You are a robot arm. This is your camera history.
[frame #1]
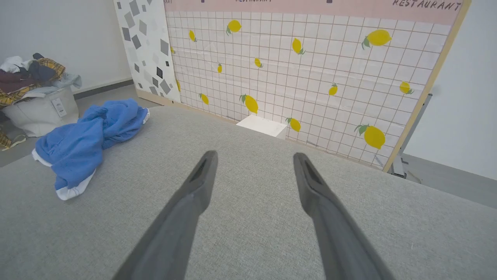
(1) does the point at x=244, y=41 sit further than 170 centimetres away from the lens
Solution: no
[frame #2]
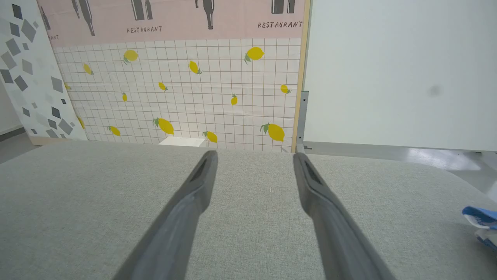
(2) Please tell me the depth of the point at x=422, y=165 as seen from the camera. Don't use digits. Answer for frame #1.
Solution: eighty-seven centimetres
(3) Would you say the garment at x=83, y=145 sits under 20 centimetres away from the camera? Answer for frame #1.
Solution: no
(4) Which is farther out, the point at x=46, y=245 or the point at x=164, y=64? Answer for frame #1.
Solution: the point at x=164, y=64
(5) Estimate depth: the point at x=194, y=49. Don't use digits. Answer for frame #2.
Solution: eighty-three centimetres
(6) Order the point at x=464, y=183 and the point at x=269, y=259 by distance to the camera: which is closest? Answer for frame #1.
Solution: the point at x=269, y=259
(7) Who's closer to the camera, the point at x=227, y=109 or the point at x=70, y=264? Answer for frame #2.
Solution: the point at x=70, y=264
